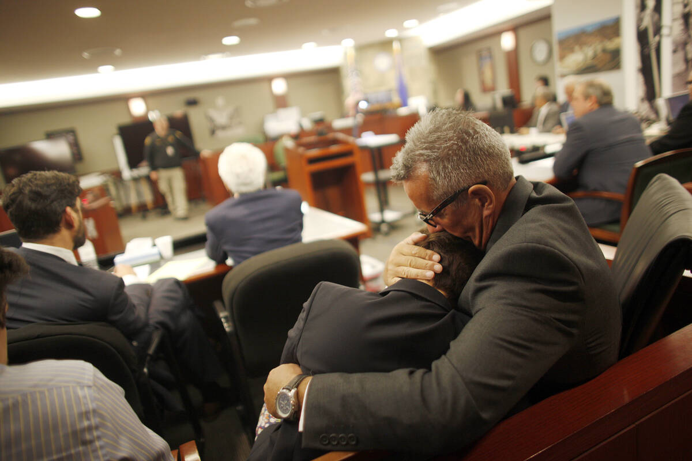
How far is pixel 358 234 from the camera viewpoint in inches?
97.2

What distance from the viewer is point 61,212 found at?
5.37 feet

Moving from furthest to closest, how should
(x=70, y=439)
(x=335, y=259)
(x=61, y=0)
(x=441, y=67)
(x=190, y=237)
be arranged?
(x=441, y=67)
(x=61, y=0)
(x=190, y=237)
(x=335, y=259)
(x=70, y=439)

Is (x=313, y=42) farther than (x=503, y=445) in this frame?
Yes

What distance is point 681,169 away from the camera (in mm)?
2127

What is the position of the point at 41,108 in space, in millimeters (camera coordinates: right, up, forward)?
(-6186, 2480, 8680)

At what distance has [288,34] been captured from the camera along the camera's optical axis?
6914 millimetres

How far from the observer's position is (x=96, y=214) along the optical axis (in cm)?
468

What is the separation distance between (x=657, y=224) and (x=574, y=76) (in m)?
5.68

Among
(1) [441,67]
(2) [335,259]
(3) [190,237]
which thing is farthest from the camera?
(1) [441,67]

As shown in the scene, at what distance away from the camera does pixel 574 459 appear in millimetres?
765

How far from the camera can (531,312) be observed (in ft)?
2.49

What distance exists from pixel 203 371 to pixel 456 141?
1827mm

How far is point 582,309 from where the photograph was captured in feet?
2.63

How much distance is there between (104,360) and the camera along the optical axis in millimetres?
1330

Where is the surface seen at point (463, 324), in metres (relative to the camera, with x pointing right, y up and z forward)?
(0.25, -0.20, 0.89)

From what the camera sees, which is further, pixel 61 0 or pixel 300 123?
pixel 300 123

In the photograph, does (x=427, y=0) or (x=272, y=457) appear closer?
(x=272, y=457)

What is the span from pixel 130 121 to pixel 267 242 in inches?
349

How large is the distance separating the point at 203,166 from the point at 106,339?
23.9 feet

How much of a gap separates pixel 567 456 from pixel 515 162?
3.04m

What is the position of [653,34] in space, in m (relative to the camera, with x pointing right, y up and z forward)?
(3.40, 2.17, 4.72)

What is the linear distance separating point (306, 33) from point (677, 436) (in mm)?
7326
